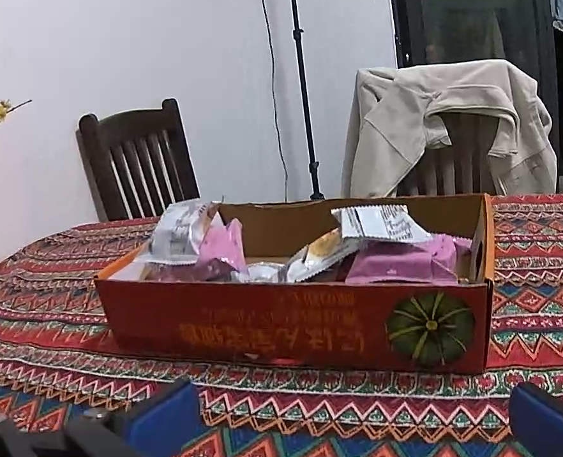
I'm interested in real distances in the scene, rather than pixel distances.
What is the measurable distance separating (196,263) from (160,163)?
0.94 metres

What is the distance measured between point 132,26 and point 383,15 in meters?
1.10

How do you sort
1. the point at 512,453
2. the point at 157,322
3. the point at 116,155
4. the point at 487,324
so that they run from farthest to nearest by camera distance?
the point at 116,155, the point at 157,322, the point at 487,324, the point at 512,453

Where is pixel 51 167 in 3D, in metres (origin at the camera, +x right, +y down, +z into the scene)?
(-0.498, -0.138, 0.931)

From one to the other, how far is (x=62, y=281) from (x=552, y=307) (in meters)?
0.61

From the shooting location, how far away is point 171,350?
387 millimetres

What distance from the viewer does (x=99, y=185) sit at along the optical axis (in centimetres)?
103.9

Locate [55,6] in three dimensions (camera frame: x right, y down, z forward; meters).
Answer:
(-0.533, -0.512, 0.912)

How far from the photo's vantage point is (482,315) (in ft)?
0.90

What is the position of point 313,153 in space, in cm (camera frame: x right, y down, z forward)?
(12.7, -31.3, 197.2)

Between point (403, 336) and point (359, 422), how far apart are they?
2.57 inches

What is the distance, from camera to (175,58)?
53.83 inches

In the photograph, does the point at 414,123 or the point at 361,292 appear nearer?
the point at 361,292

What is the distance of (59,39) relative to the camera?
0.94 meters

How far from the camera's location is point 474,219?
470mm

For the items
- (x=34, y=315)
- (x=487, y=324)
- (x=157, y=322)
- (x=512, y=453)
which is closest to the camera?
(x=512, y=453)

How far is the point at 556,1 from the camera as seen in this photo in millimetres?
2028

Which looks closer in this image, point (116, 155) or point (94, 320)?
point (94, 320)

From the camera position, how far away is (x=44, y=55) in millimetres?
901

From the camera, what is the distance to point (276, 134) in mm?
1941

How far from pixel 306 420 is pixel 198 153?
1.28m

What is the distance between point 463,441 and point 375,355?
0.305 ft

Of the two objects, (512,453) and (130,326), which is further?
(130,326)
